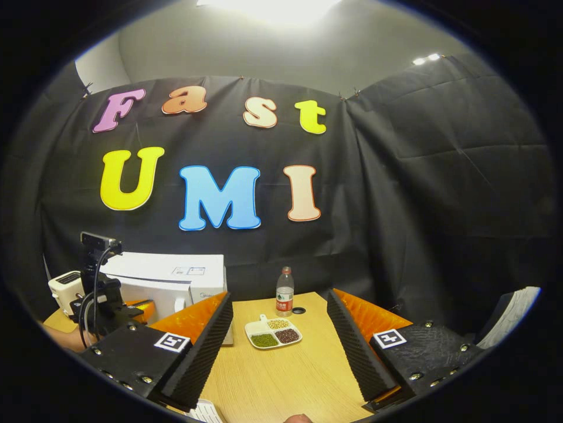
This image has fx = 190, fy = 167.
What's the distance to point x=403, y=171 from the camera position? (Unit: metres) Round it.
0.76 m
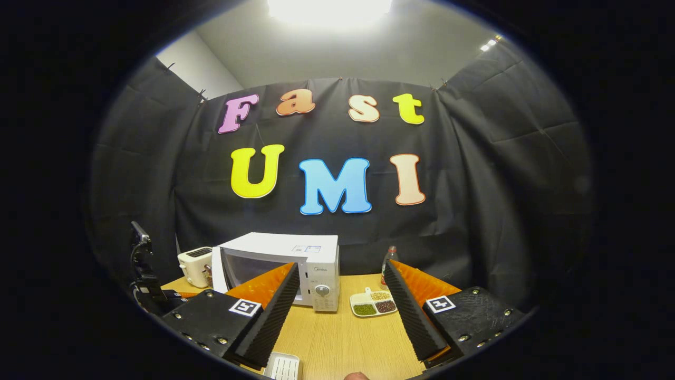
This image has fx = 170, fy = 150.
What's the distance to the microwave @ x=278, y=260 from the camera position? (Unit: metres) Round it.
0.44 m
